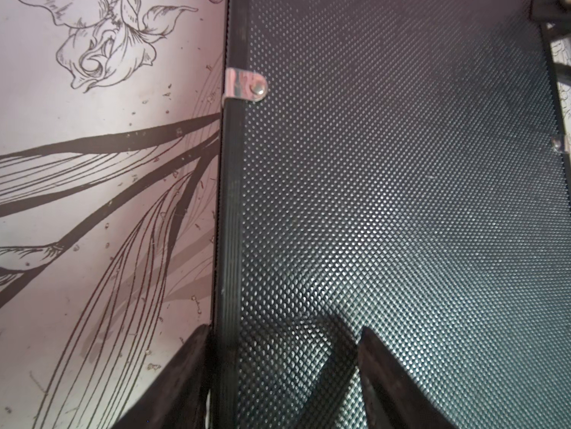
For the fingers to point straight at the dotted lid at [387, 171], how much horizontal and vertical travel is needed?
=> right: 4.5 cm and up: 4.6 cm
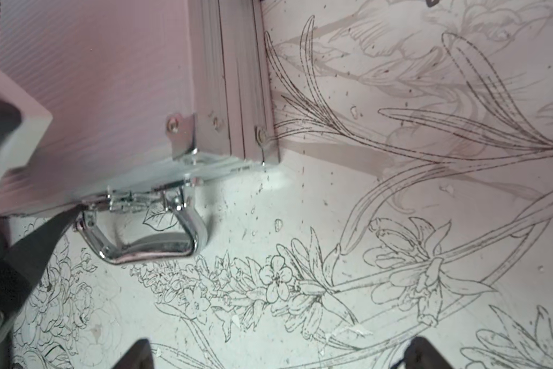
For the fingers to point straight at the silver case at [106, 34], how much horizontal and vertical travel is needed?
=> left: 9.9 cm and up: 5.4 cm
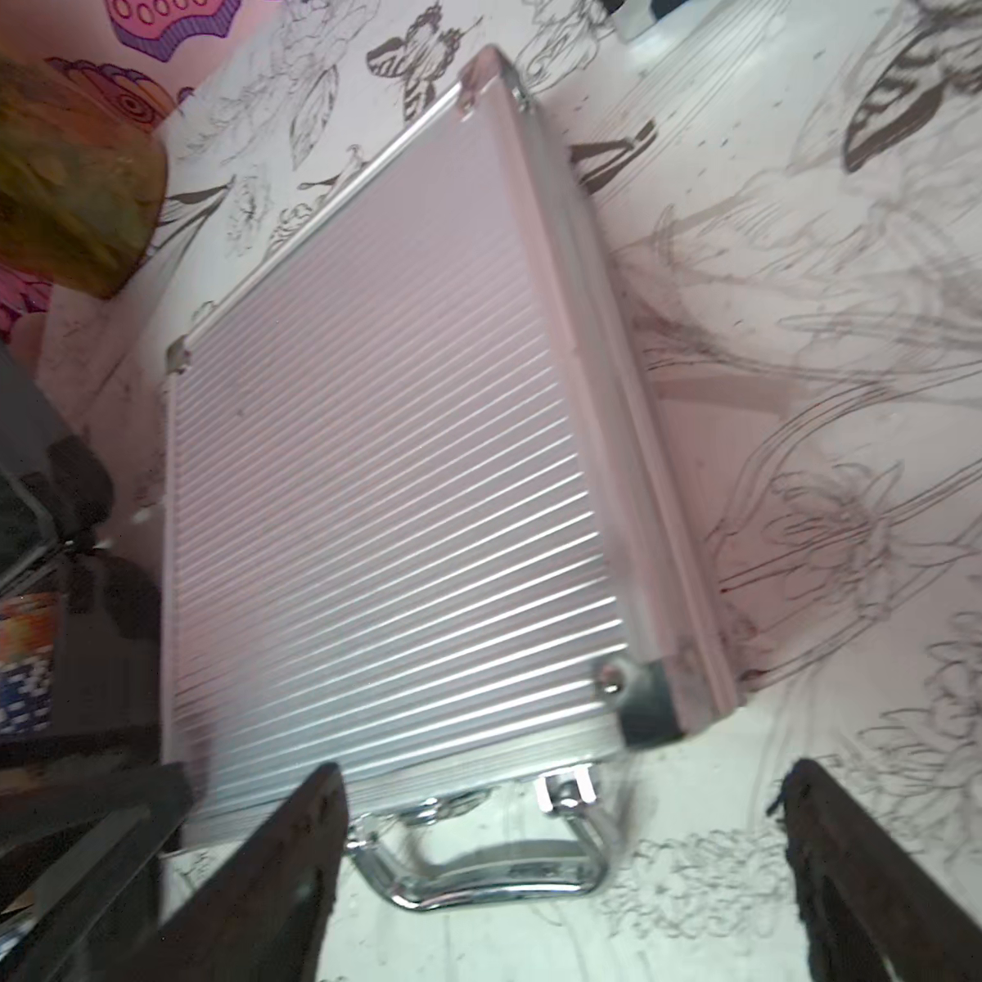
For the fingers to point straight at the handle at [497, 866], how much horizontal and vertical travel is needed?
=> left: 2.4 cm and down: 11.5 cm
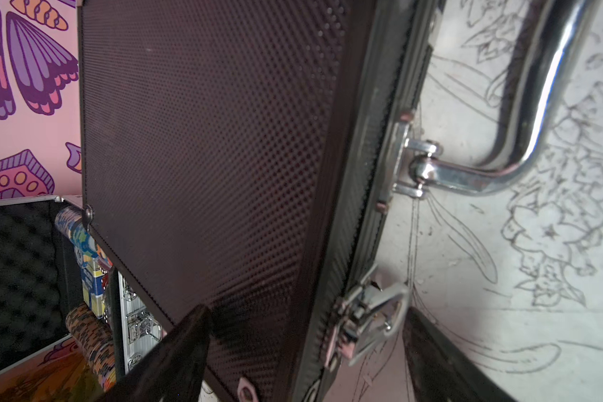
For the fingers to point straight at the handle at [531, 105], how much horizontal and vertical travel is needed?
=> right: 7.5 cm and up: 7.4 cm
